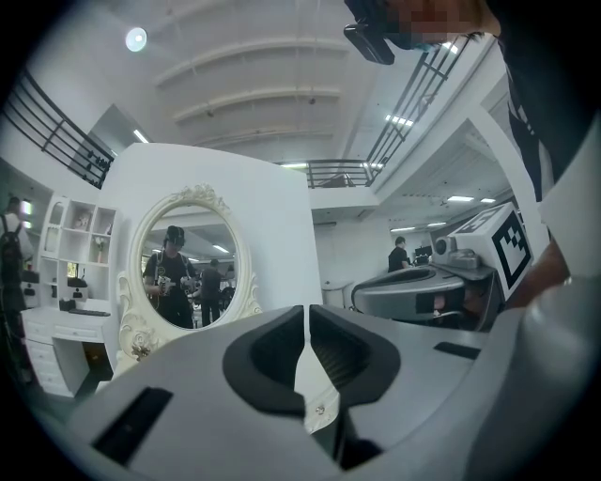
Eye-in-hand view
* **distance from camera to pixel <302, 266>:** 96.0 centimeters.
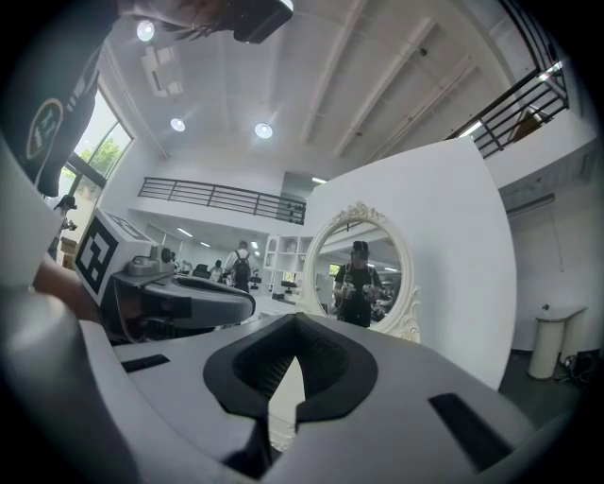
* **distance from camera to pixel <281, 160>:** 476.8 centimeters.
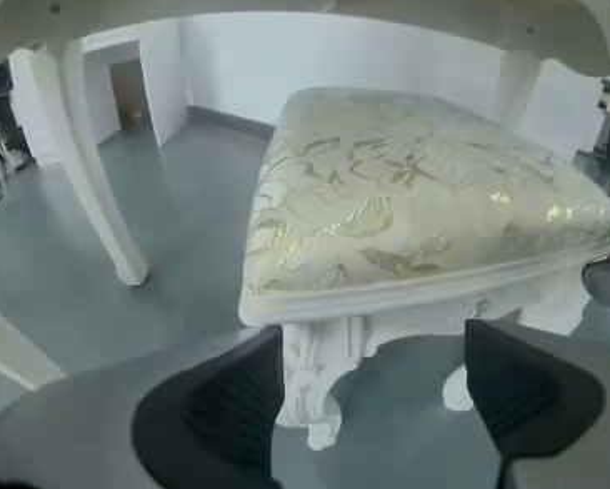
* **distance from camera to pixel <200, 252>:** 73.2 centimeters.
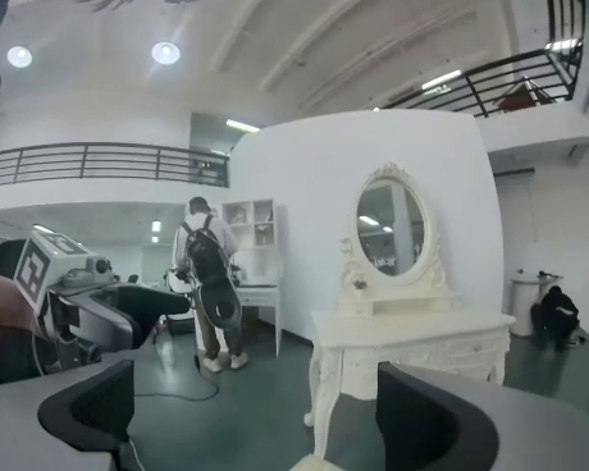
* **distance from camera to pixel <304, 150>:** 260.6 centimeters.
